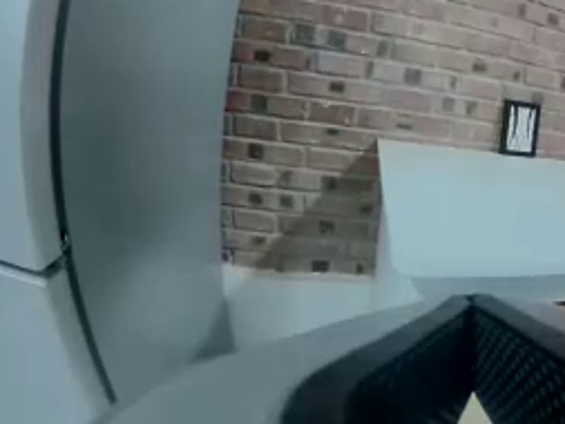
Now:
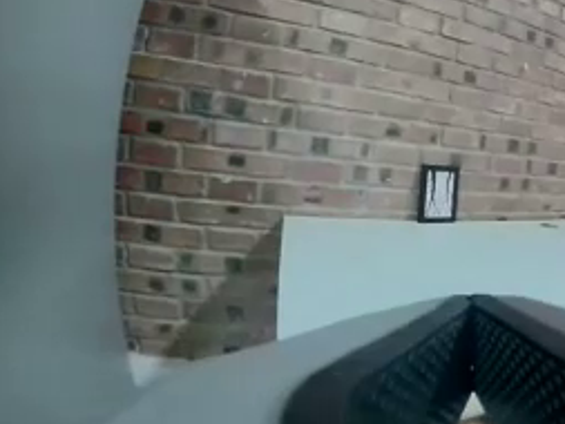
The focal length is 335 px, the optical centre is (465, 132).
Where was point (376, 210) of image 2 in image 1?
[461, 140]
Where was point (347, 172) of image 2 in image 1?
[436, 103]
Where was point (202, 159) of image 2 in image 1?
[305, 85]
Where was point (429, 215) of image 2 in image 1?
[511, 148]
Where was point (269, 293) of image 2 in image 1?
[360, 211]
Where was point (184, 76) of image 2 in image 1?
[289, 11]
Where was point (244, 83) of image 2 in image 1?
[344, 18]
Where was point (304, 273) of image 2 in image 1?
[401, 174]
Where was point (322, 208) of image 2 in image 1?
[413, 135]
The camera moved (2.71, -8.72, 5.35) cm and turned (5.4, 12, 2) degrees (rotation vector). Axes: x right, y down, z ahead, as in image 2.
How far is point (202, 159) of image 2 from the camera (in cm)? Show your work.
Same point in image 1: (305, 85)
Lens distortion: too large to triangulate
Depth ≈ 61.8 cm
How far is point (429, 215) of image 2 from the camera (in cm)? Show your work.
Same point in image 1: (511, 148)
Lens distortion: small
Without the rotation = (511, 148) rotated by (-5.4, -12, -2) degrees = (442, 179)
Shift in y = 179 - 215 = -36 px
Pixels from centre = 179 - 132 = 47 px
Depth = (focal length × move down - pixels from centre × move ahead) / shift = (335 × (-8.72) - 47 × 5.35) / (-36) = (-2921.2 - 251.45) / (-36) = -3172.65 / (-36) = 88.1 cm
